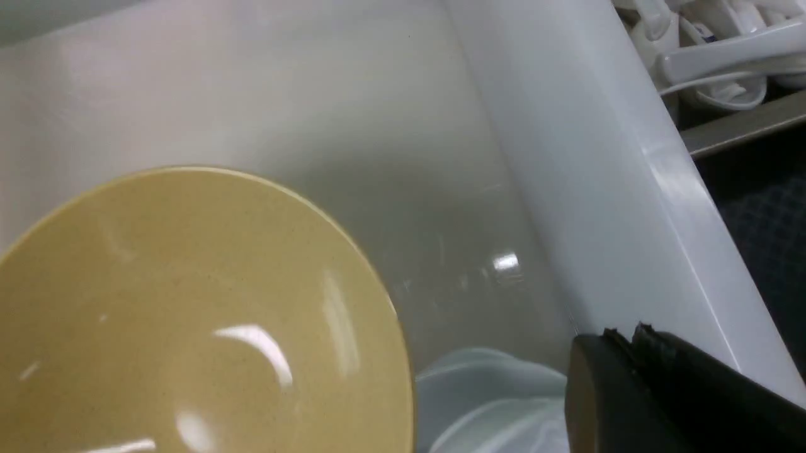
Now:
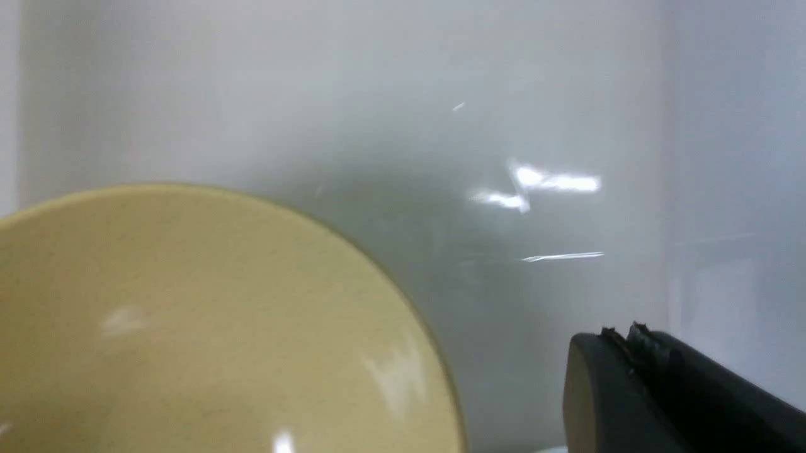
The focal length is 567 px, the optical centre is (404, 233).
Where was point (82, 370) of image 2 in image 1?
[53, 380]
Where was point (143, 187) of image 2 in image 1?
[57, 219]
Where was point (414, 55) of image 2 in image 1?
[272, 110]
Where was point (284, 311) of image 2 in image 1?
[191, 301]
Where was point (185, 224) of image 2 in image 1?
[95, 242]
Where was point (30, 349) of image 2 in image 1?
[8, 362]
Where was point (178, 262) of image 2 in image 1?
[101, 276]
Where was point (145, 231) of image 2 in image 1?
[68, 253]
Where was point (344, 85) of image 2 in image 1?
[226, 145]
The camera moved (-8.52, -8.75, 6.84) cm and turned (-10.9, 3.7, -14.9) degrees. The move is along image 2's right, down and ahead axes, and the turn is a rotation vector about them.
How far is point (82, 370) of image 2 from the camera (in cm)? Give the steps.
In image 1: (53, 380)
Lens distortion: small
With the camera's turn undone = (53, 380) rotated by (10.9, -3.7, 14.9) degrees = (-7, 173)
Shift in y = 173 − 370 = -197 px
Pixels from centre = 173 − 233 = -60 px
Depth = (focal length × move down − pixels from centre × move ahead) / shift = (567 × (-8.75) − (-60) × 6.84) / (-197) = (-4961.25 − (-410.4)) / (-197) = -4550.85 / (-197) = 23.1 cm
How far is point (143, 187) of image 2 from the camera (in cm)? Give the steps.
In image 1: (57, 219)
Lens distortion: small
With the camera's turn undone = (57, 219) rotated by (10.9, -3.7, 14.9) degrees = (21, 5)
Shift in y = 5 − 187 = -182 px
Pixels from centre = 5 − 233 = -228 px
Depth = (focal length × move down − pixels from centre × move ahead) / shift = (567 × (-8.75) − (-228) × 6.84) / (-182) = (-4961.25 − (-1559.52)) / (-182) = -3401.73 / (-182) = 18.7 cm
